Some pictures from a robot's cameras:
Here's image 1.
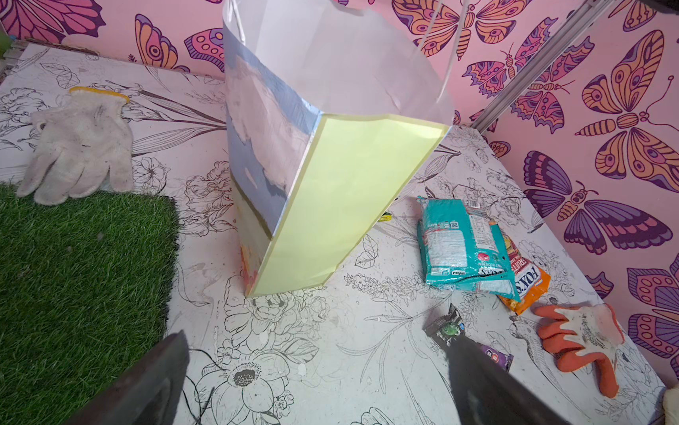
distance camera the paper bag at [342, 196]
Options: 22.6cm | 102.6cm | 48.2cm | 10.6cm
22.6cm

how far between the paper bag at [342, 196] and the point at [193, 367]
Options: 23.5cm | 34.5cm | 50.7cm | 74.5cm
23.5cm

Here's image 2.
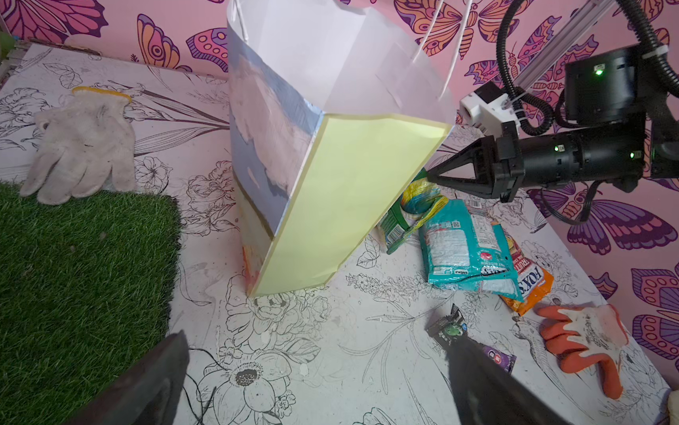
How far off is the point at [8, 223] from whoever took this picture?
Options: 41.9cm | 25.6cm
25.6cm

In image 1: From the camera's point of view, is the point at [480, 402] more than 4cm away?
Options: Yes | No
Yes

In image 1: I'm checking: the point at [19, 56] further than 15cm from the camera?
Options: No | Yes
Yes

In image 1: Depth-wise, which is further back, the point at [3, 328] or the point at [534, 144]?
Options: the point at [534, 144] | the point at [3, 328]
the point at [534, 144]

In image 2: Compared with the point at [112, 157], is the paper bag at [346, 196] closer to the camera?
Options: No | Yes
Yes

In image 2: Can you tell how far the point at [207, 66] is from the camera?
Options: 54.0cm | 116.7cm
54.0cm

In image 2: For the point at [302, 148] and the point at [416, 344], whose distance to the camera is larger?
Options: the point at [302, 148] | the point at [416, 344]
the point at [416, 344]

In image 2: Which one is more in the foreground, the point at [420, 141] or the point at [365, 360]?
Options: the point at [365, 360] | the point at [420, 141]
the point at [420, 141]

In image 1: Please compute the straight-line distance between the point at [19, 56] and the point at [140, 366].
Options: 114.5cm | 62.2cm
62.2cm

